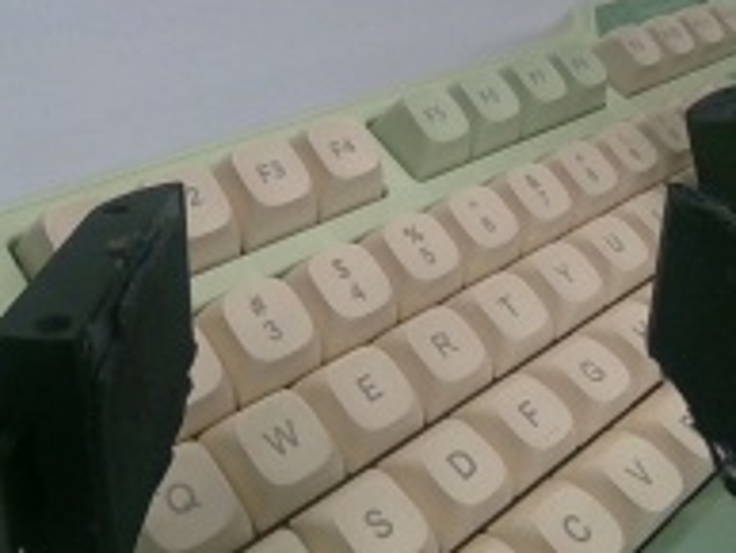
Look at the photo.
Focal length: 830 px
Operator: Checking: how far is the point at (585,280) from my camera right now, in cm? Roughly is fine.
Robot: 18 cm
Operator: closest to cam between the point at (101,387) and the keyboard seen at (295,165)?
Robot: the point at (101,387)
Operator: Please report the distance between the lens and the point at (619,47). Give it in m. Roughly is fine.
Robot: 0.23 m
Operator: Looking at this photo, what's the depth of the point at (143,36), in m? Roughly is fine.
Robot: 0.24 m
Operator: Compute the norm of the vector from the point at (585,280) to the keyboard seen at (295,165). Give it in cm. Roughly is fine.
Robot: 7 cm
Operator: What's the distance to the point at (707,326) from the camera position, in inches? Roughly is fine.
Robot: 4 in
